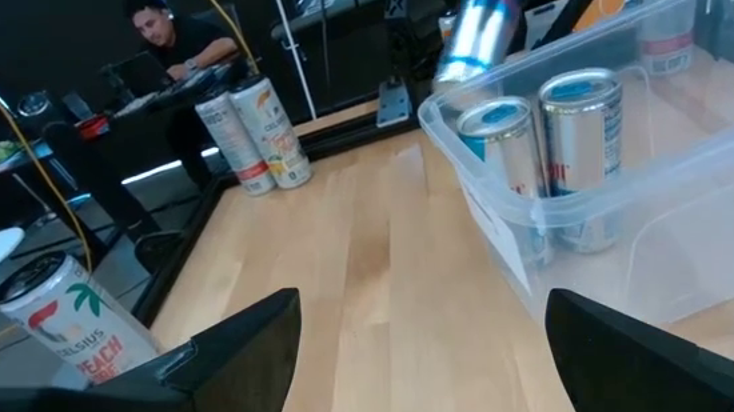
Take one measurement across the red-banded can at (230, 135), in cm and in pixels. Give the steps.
Real size: about 15.1 cm
Endpoints: (209, 97), (261, 193)
Size in the image = sqrt((261 - 209)^2 + (193 - 97)^2) = 109 px
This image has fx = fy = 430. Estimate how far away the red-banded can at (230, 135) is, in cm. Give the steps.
Distance from the camera = focal length * real size / size in the image = 430 * 15.1 / 109 = 59.6 cm
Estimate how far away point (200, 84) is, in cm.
182.5
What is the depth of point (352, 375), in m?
0.347
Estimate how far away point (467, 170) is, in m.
0.247
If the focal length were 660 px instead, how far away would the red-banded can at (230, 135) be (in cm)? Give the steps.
Distance from the camera = focal length * real size / size in the image = 660 * 15.1 / 109 = 91.4 cm
